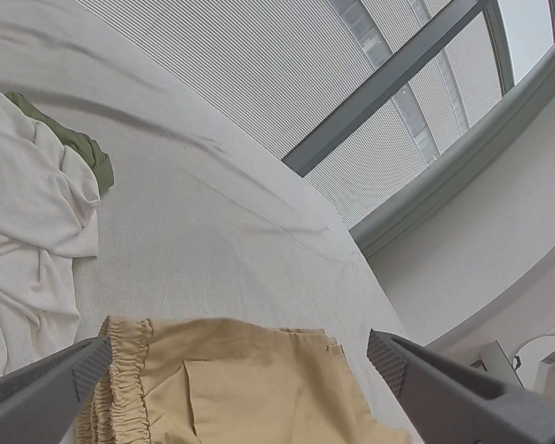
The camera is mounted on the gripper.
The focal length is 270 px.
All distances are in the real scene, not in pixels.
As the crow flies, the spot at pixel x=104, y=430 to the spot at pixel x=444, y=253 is two hundred twenty centimetres.
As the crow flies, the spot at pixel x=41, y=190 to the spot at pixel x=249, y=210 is forty-five centimetres.
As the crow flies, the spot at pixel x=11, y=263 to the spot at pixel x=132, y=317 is thirteen centimetres.
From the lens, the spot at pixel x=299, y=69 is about one hundred nineteen centimetres away.
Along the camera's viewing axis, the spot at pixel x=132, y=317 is twenty-three centimetres out.
